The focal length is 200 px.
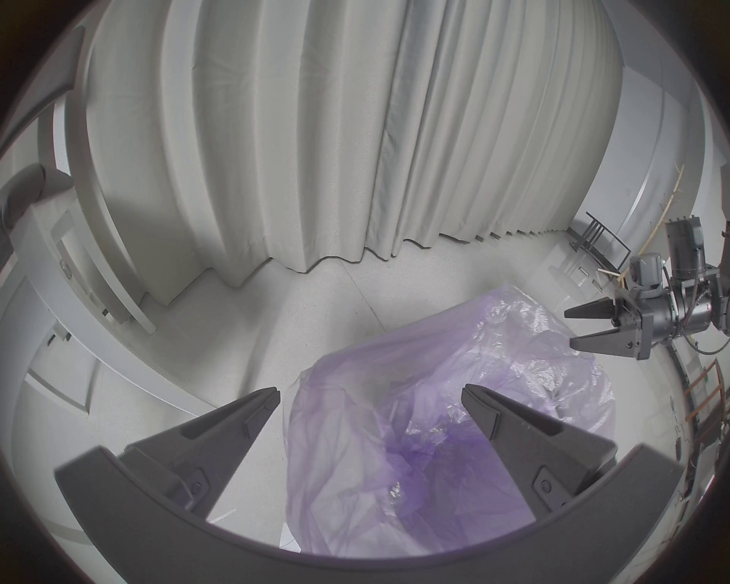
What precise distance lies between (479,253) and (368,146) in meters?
0.741

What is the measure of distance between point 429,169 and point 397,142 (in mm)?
214

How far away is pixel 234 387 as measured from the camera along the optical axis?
1.115 ft

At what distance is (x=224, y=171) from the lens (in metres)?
0.321

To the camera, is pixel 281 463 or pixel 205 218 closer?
pixel 281 463

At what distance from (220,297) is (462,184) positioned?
92.8cm

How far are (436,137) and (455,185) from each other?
0.598 feet

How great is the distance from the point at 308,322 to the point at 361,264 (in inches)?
11.13

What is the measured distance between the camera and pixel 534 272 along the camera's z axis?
2.832ft

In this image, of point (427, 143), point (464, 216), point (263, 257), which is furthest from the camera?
point (464, 216)

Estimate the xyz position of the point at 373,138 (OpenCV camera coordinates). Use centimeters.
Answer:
(2.2, -35.8, 38.5)

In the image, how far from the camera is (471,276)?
725mm

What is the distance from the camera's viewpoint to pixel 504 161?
0.584 meters

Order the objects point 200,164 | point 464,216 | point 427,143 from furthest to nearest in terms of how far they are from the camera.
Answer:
point 464,216 → point 427,143 → point 200,164

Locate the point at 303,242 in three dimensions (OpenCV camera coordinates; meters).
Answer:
(-0.161, -0.133, 0.502)

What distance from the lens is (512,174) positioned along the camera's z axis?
0.675 m

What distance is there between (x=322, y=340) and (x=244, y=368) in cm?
18.9

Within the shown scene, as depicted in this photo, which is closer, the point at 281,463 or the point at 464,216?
the point at 281,463

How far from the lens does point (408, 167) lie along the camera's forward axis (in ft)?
1.453

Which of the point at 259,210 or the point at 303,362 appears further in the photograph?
the point at 259,210

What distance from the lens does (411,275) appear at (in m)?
0.667

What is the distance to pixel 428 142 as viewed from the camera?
0.440 m

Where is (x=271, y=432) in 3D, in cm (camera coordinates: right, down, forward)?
(-17.3, 26.0, 29.9)
